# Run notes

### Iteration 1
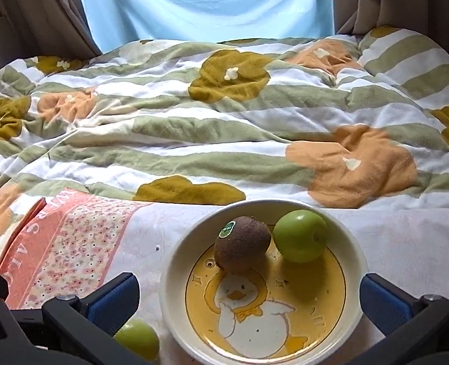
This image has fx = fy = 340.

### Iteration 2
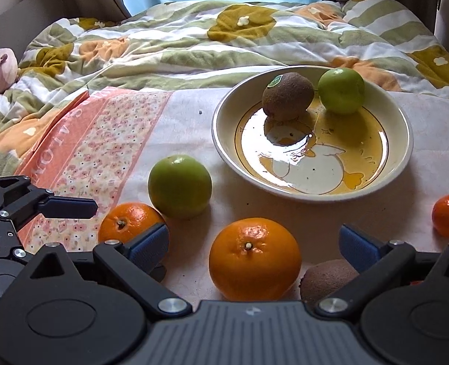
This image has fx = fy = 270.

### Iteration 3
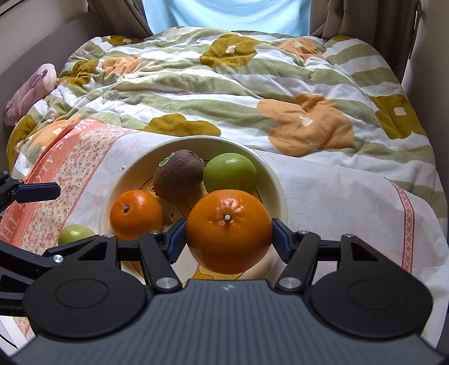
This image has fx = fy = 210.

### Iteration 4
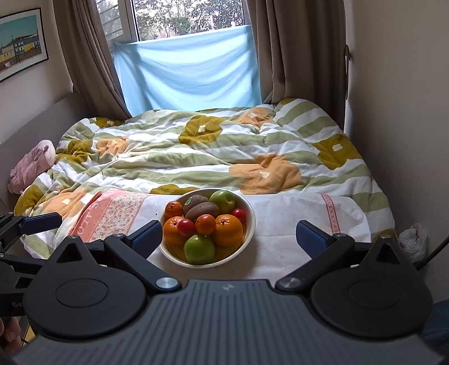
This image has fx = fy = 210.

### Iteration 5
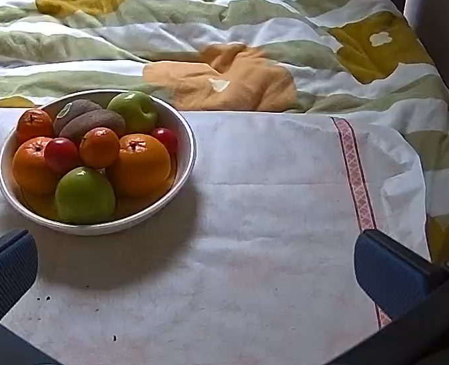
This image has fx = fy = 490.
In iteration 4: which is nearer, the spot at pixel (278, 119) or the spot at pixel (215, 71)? spot at pixel (278, 119)
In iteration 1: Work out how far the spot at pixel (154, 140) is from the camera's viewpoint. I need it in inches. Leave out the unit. 34.6
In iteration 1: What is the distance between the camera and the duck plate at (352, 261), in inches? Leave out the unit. 12.3
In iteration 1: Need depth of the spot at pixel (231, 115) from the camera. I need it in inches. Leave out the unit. 34.6
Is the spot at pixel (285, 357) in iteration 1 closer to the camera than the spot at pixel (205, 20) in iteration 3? yes
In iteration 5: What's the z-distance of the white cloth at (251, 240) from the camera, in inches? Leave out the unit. 17.7
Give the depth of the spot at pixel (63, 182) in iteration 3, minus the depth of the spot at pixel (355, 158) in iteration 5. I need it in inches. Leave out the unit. -9.4
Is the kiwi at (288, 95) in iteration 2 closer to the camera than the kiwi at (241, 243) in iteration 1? yes
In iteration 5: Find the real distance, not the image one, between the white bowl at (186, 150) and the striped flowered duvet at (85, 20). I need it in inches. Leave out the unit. 26.7
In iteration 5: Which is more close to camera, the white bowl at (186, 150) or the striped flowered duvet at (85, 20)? white bowl
